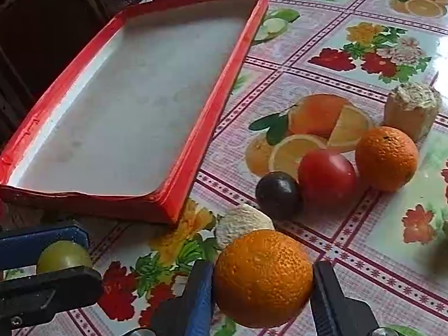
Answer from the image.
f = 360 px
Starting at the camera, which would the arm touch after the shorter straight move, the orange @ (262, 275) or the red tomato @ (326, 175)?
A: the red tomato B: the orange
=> B
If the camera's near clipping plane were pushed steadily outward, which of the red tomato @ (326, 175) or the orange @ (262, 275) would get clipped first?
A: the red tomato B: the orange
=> B
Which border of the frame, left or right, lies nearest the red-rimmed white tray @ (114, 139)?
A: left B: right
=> A
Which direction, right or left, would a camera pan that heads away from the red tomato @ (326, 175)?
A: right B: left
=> B
